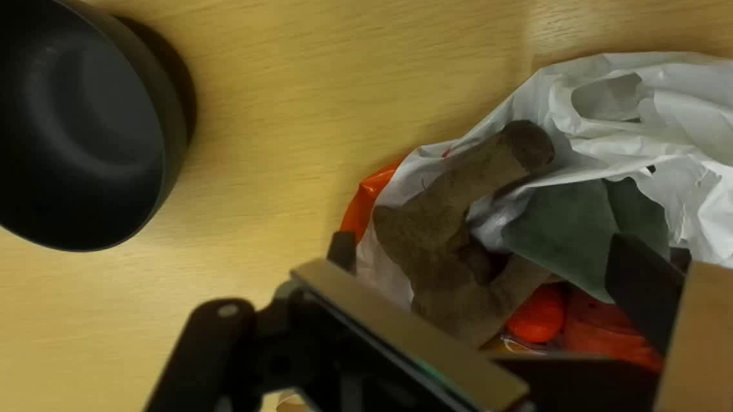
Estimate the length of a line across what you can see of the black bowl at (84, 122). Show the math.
Actual span ≈ 16.8 cm
Edges: (83, 3), (83, 250)
Apparent span = 250 - 3 = 247 px
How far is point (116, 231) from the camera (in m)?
0.344
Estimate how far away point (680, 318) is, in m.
0.100
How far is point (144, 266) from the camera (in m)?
0.407
